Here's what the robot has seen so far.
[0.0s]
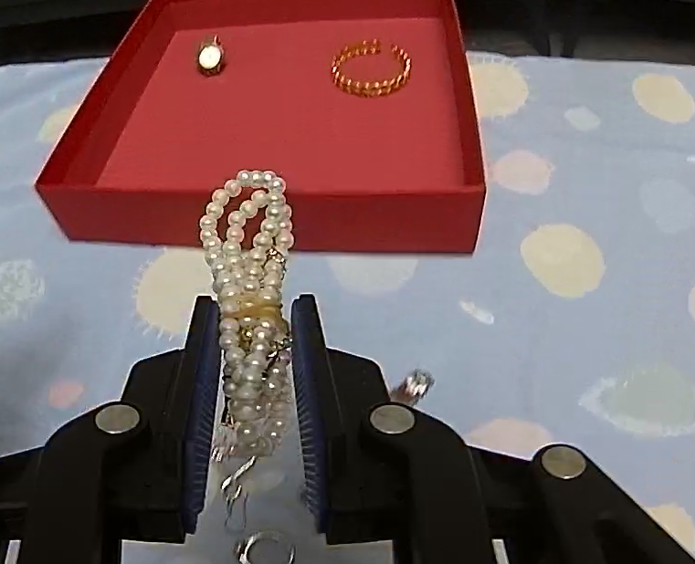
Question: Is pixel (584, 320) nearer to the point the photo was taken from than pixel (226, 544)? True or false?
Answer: False.

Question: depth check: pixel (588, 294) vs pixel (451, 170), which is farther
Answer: Pixel (451, 170).

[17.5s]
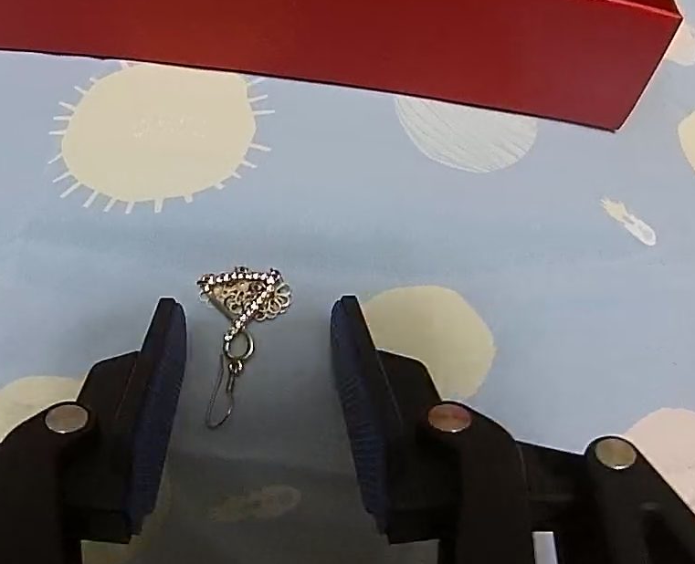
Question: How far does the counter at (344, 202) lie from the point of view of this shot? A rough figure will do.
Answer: ~15 centimetres.

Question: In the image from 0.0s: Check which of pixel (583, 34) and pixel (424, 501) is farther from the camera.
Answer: Pixel (583, 34).

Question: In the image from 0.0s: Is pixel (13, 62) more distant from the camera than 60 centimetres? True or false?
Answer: True.

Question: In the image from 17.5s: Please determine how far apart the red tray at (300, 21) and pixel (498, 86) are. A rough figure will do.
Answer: ~6 centimetres.

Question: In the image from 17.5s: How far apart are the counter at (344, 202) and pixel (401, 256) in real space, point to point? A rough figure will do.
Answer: ~2 centimetres.

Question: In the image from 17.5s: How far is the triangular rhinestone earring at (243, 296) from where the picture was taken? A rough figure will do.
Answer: ~14 centimetres.

